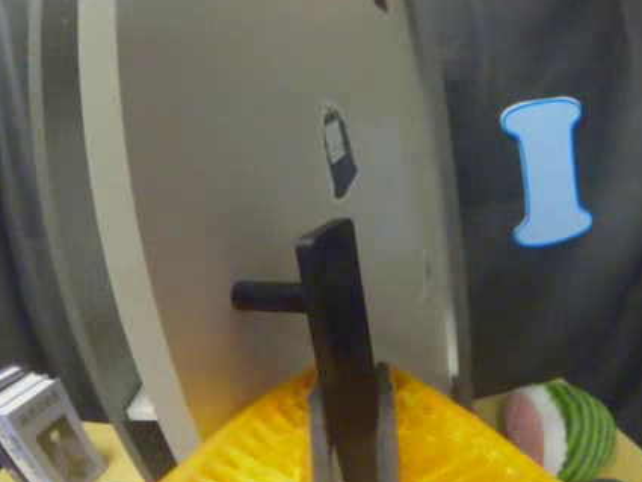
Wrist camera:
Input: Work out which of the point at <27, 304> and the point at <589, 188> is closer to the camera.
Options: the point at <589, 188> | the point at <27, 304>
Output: the point at <589, 188>
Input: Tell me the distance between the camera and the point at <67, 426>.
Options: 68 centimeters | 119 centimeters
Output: 68 centimeters
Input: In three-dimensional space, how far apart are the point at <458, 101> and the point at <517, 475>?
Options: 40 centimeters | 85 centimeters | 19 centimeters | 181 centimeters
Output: 85 centimeters
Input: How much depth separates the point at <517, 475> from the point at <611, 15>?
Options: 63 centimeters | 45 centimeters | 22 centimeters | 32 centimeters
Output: 63 centimeters
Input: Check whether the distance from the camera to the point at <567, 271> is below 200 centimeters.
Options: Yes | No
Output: Yes
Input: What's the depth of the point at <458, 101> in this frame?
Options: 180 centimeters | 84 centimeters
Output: 84 centimeters
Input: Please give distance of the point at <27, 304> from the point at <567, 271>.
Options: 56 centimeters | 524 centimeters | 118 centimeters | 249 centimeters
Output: 118 centimeters
